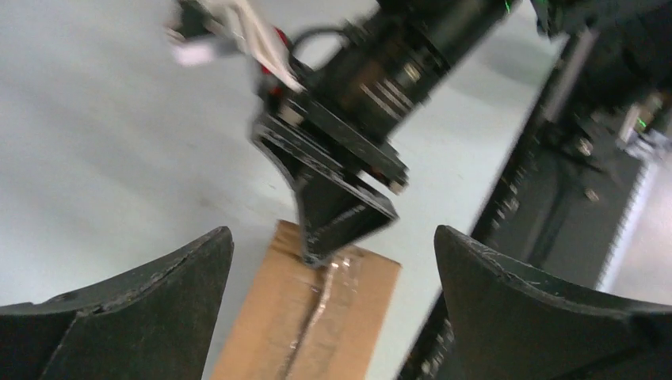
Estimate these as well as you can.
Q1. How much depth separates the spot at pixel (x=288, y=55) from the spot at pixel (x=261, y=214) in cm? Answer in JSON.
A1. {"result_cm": 19.5}

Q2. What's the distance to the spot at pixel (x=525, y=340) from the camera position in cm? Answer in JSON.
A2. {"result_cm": 7.7}

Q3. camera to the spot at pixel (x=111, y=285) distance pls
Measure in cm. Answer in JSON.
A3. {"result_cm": 8.3}

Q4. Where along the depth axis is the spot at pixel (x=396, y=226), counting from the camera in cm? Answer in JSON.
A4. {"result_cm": 37.2}

